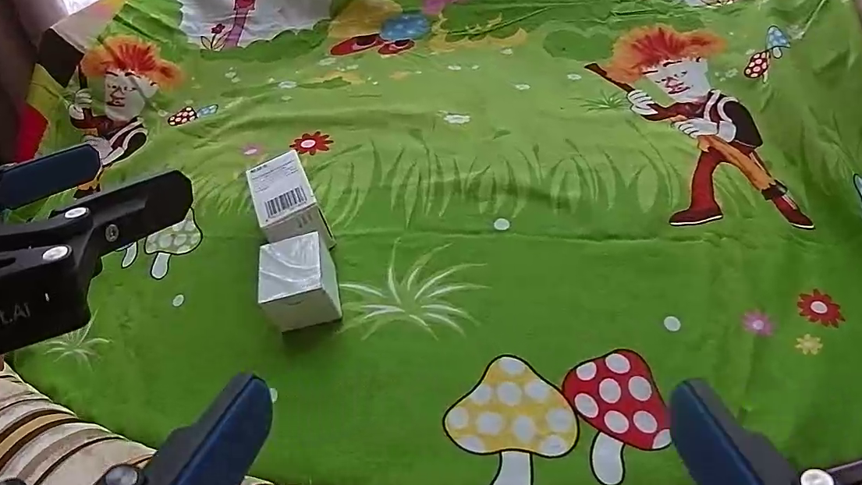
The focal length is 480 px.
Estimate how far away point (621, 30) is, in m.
0.447
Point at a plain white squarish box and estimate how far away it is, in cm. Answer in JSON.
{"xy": [297, 281], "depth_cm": 24.8}
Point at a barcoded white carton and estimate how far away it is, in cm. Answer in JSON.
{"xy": [284, 200], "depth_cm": 28.2}
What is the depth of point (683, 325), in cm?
24.7
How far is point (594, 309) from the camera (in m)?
0.261
